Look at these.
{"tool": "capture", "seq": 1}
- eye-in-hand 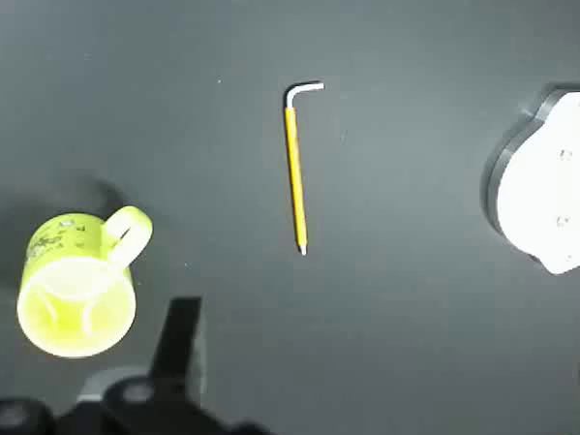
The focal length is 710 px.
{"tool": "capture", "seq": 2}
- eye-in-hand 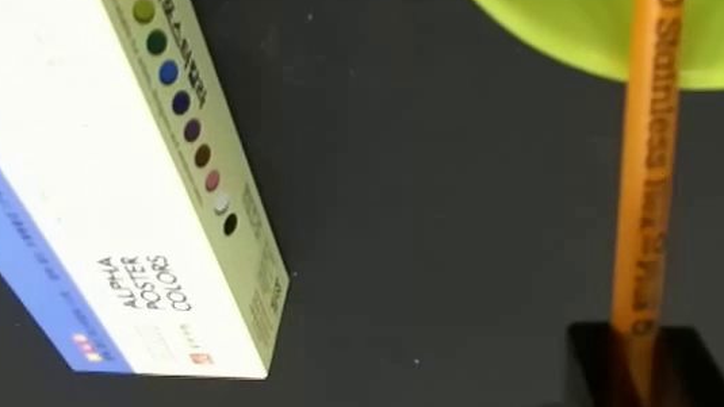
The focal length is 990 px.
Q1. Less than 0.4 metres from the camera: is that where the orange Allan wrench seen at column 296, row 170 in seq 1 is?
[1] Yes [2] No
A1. [2]

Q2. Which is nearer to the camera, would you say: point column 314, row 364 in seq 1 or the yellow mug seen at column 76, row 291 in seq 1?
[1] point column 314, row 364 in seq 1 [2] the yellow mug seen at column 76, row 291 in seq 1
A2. [2]

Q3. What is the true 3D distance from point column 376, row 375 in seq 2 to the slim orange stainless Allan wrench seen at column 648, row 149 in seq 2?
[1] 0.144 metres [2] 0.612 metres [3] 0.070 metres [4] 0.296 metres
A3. [4]

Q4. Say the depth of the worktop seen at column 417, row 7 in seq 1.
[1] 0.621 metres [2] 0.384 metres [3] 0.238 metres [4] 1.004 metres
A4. [1]

